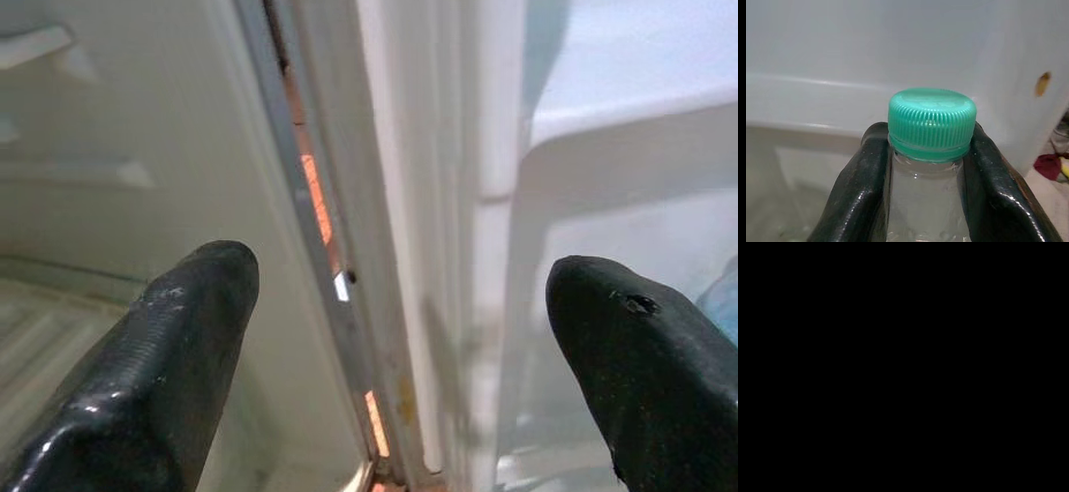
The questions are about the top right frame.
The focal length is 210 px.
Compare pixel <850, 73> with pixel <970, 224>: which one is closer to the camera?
pixel <970, 224>

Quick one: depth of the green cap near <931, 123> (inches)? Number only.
2.5

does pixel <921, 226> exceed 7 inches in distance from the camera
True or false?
False.

